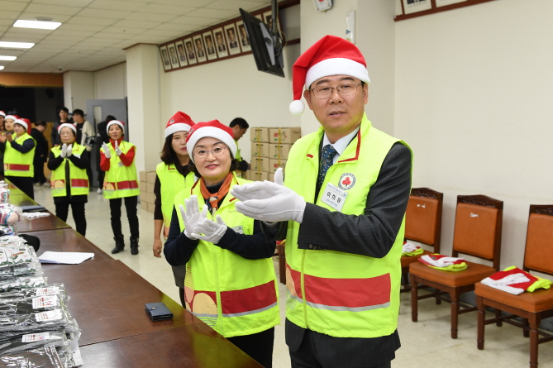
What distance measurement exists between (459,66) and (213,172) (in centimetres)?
285

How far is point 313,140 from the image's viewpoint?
158 cm

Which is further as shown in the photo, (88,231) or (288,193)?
(88,231)

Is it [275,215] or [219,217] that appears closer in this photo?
[275,215]

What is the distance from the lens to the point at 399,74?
15.6 feet

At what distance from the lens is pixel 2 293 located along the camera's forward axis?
151 cm

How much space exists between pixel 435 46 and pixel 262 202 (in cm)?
356

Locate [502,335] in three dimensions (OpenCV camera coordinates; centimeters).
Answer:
(155, 103, 352)

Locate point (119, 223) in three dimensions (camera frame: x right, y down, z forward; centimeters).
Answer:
(-179, 45, 582)

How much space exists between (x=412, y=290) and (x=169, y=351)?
2643 mm

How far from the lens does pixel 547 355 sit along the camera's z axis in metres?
3.21

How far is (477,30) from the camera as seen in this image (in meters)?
3.97

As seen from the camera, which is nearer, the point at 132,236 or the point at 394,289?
the point at 394,289

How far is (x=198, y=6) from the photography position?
6.28 m

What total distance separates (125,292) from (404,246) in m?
2.58

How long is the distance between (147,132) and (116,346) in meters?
8.23

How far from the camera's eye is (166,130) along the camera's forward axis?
3303mm

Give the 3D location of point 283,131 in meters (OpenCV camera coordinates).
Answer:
(0.07, -0.56, 5.44)

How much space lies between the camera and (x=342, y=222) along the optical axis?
1308mm

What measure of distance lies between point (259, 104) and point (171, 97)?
9.91ft

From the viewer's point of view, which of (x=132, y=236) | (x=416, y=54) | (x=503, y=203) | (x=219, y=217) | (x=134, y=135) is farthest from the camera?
(x=134, y=135)

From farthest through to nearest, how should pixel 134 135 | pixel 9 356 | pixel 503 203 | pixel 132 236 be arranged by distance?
pixel 134 135
pixel 132 236
pixel 503 203
pixel 9 356

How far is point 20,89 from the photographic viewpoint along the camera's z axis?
55.0 ft
